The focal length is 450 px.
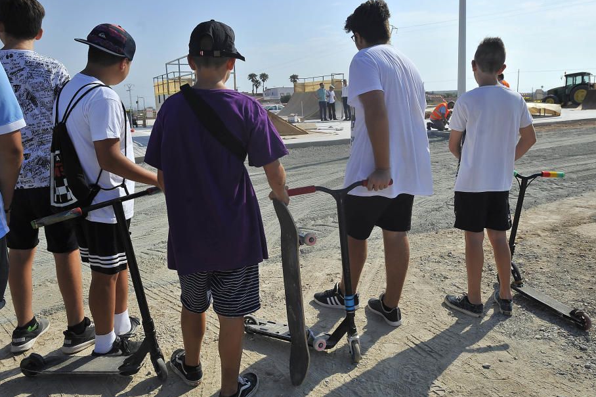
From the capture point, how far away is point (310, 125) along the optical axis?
20402mm

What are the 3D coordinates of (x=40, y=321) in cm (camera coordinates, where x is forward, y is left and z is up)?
(333, 187, -89)

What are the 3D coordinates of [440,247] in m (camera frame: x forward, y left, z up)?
(4.75, -1.51, -0.52)

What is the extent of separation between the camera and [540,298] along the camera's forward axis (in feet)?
11.4

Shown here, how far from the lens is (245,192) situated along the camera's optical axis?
222 cm

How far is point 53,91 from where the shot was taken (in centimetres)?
290

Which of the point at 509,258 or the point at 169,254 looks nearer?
the point at 169,254

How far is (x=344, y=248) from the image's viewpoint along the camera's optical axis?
278 centimetres

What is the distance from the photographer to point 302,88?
33857 mm

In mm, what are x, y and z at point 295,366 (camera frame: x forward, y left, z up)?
(2634, 16, -971)

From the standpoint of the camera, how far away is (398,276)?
3.20 meters

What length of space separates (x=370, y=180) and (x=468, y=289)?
1396 millimetres

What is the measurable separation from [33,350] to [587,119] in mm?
21330

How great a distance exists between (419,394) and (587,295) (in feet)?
6.60

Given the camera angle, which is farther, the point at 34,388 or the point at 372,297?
the point at 372,297

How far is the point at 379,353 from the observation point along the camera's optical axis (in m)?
2.95

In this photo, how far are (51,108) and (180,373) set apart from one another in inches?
72.6

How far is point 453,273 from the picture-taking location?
4.10m

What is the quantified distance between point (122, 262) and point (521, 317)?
282 centimetres

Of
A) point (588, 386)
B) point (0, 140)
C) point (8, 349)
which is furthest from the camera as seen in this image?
point (8, 349)

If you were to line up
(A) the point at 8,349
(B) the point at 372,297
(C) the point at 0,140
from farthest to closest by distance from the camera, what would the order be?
(B) the point at 372,297, (A) the point at 8,349, (C) the point at 0,140

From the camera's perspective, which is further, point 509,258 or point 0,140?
point 509,258

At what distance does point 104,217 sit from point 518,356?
8.76 feet
